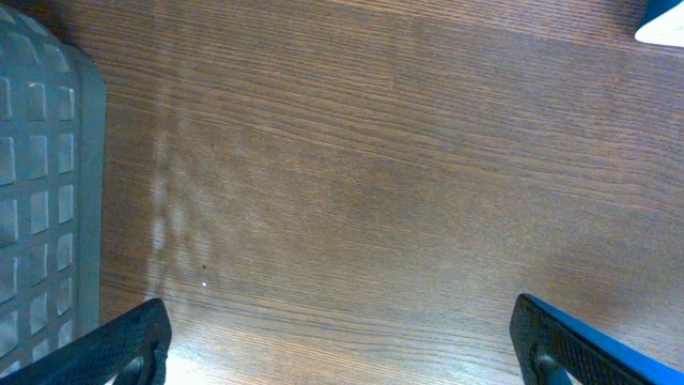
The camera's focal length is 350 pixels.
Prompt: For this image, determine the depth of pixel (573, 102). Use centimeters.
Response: 25.1 cm

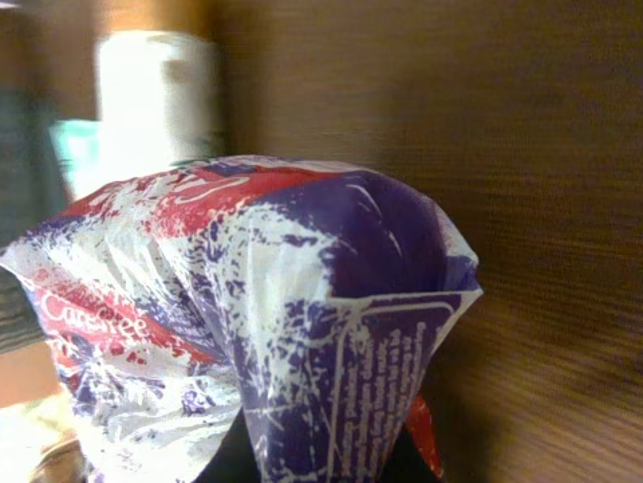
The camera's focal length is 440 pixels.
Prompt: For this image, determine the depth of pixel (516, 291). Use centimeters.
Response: 11.0 cm

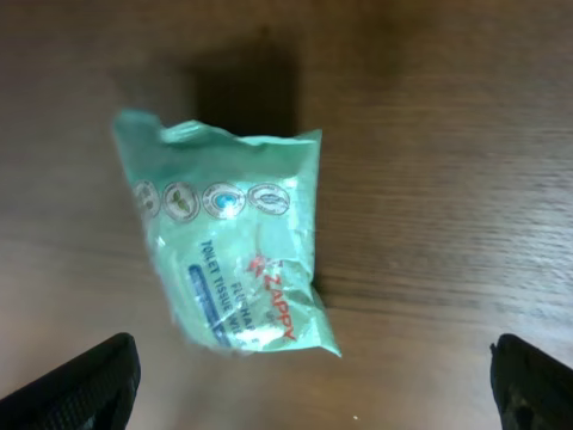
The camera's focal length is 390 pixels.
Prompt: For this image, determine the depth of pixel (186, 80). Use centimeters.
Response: 15.3 cm

